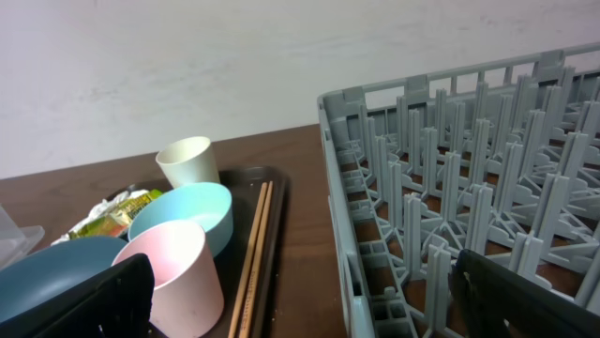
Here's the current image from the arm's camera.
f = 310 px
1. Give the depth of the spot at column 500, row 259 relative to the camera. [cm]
24.9 centimetres
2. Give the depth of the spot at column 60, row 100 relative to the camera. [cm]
60.6 centimetres
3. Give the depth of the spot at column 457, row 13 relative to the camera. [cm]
51.2 centimetres
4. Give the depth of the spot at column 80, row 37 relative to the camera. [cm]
54.4 centimetres
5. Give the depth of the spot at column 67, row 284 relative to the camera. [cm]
32.9 centimetres
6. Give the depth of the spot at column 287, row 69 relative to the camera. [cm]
56.3 centimetres
